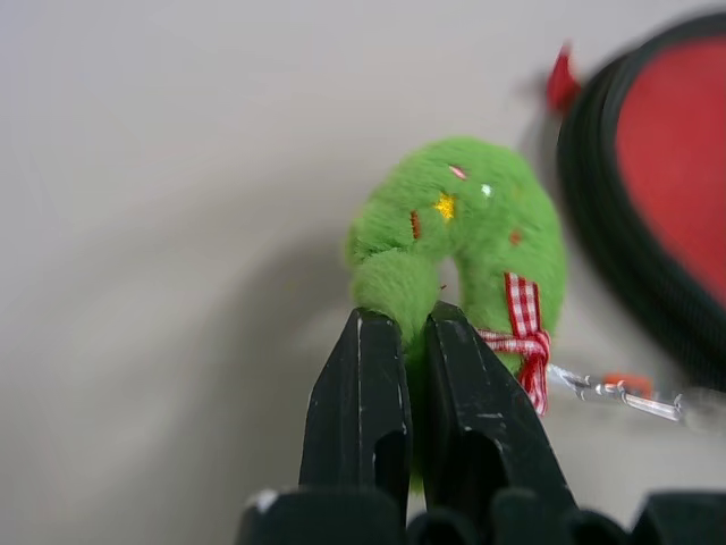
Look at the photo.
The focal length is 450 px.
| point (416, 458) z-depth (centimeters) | 7.3 |
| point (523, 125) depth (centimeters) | 19.3 |
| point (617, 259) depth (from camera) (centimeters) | 14.1 |
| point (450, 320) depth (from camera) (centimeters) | 8.4 |
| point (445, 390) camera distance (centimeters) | 6.6 |
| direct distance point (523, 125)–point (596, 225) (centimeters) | 6.7 |
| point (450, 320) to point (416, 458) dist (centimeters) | 2.5 |
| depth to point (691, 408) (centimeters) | 13.1 |
